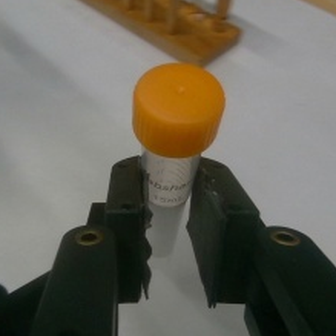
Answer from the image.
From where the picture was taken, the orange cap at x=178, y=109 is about 6.3 cm away.
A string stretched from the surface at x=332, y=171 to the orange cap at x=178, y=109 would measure 23.2 cm.
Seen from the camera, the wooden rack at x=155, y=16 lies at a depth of 33.6 cm.
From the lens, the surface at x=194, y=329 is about 18.9 cm away.
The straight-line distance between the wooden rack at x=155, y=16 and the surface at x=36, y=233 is 24.4 cm.
